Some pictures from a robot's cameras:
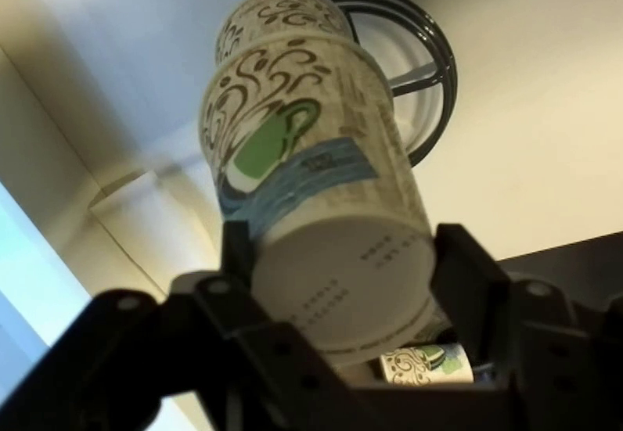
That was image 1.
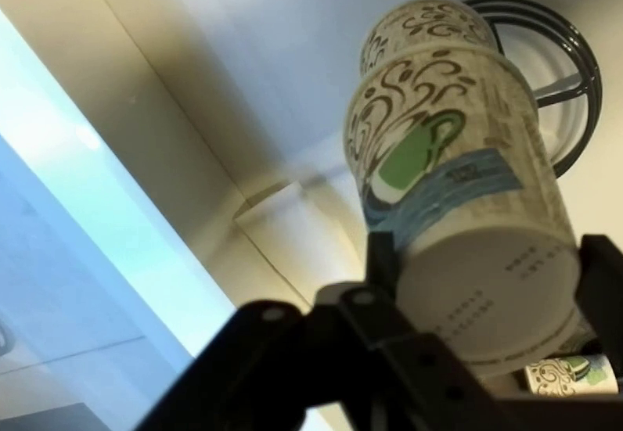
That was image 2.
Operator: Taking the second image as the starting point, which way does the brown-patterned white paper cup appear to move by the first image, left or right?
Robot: Left
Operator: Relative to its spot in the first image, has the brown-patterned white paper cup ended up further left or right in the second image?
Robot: Right
